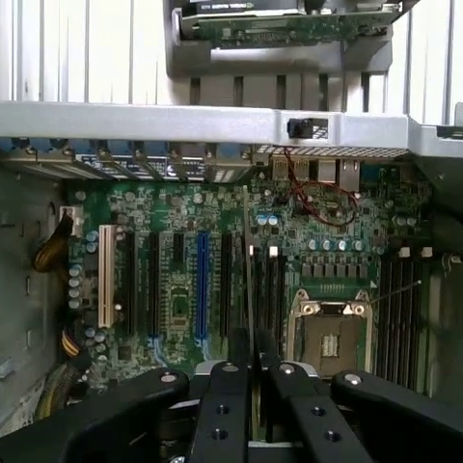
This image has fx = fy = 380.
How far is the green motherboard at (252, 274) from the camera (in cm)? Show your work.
Physical span ≈ 27.3 cm
Edge pixels: (69, 283), (379, 268)
Span in the image = √((379 - 69)² + (283 - 268)²) = 310 px
Depth = focal length × physical span / span in the image = 380 × 27.3 / 310 = 33.5 cm
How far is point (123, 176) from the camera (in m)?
0.303
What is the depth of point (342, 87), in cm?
35.7
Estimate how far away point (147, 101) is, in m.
0.345
